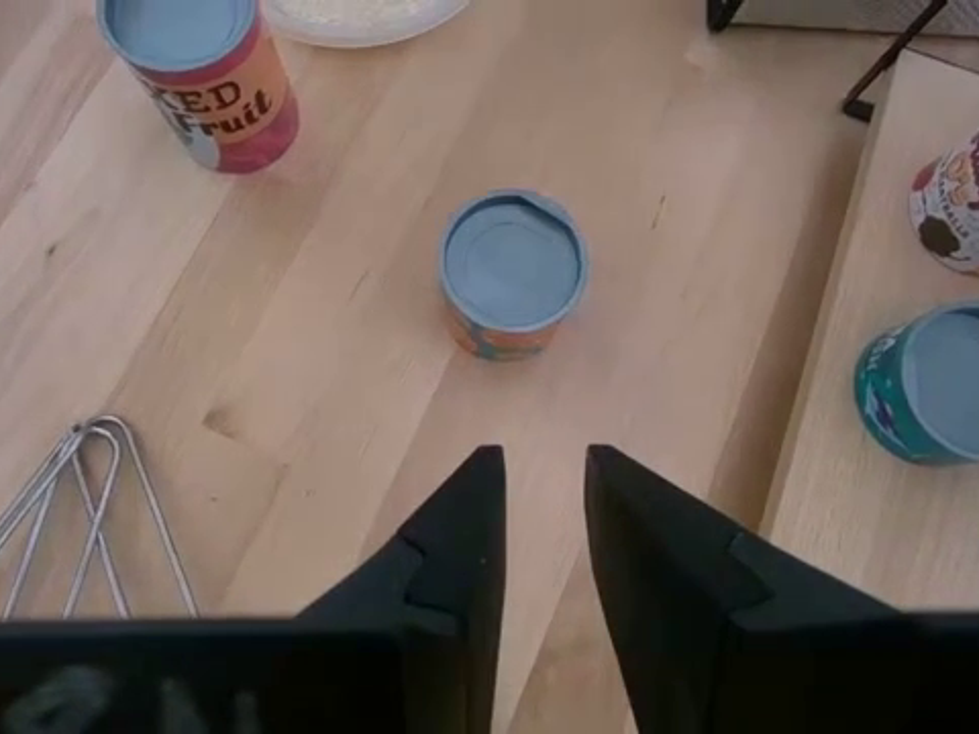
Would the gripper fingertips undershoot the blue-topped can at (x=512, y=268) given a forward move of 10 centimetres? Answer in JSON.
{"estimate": true}
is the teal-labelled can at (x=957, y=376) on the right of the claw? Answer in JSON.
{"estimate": true}
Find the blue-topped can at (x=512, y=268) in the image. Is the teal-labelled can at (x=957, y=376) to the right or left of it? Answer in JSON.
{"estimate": "right"}
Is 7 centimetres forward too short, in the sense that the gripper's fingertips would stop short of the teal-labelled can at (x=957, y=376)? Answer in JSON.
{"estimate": true}
